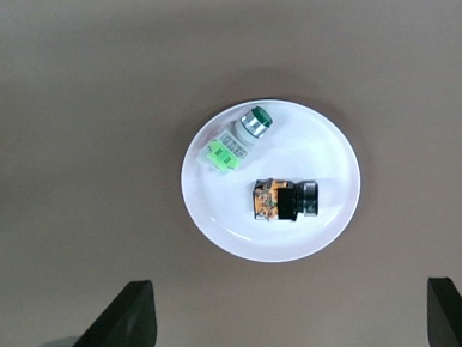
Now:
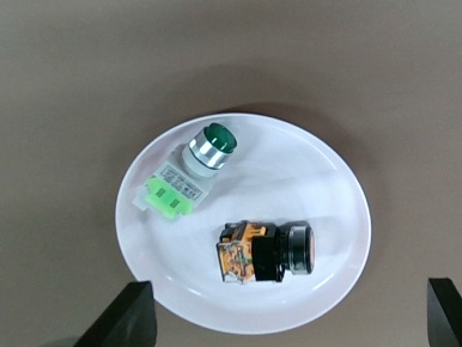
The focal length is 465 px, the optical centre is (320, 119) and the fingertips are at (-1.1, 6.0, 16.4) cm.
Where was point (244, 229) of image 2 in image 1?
[271, 183]
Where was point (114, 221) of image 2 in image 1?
[180, 174]
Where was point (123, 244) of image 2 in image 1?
[184, 191]
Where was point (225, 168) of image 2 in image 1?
[262, 138]
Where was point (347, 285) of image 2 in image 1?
[340, 228]
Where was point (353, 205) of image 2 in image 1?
[348, 170]
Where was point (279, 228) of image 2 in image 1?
[295, 184]
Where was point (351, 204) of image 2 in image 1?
[347, 170]
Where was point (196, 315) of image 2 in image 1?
[232, 247]
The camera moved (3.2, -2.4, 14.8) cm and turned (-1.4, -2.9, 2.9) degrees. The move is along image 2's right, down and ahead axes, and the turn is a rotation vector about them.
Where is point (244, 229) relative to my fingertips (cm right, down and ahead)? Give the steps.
In image 1: (271, 183)
Lens distortion: small
Corrected for the turn = (271, 183) rotated by (1.4, 2.9, -2.9) degrees = (298, 173)
Parallax in y = 173 - 229 = -56 px
Pixels from centre = 173 - 119 = 54 px
Depth = (focal length · move down - pixels from centre · move ahead) / parallax = (465 · (-2.4) - 54 · 14.8) / (-56) = (-1116 - 799.2) / (-56) = -1915.2 / (-56) = 34.2 cm
Right of the camera = (x - centre x) · depth / focal length = (244 - 320) · 34.2 / 465 = -5.6 cm
Down from the camera = (y - centre y) · depth / focal length = (229 - 119) · 34.2 / 465 = 8.1 cm
From the fingertips = (right, down, depth) - fingertips = (-5.6, 8.1, 34.2) - (-1.1, 6.0, 16.4) = (-4.5, 2.1, 17.8) cm
Between the fingers? no
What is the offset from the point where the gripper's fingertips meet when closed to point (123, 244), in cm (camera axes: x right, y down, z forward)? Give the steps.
In image 1: (184, 191)
Lens distortion: small
Corrected for the turn = (184, 191) rotated by (1.4, 2.9, -2.9) degrees = (213, 185)
Parallax in x = 213 - 123 = 90 px
Pixels from centre = 213 - 320 = -107 px
Depth = (focal length · move right - pixels from centre · move ahead) / parallax = (465 · 3.2 - (-107) · 14.8) / 90 = (1488 - (-1583.6)) / 90 = 3071.6 / 90 = 34.1 cm
Right of the camera ≈ -14.6 cm
Down from the camera ≈ 9.3 cm
From the fingertips = (right, down, depth) - fingertips = (-14.6, 9.3, 34.1) - (-1.1, 6.0, 16.4) = (-13.5, 3.3, 17.7) cm
Between the fingers? no
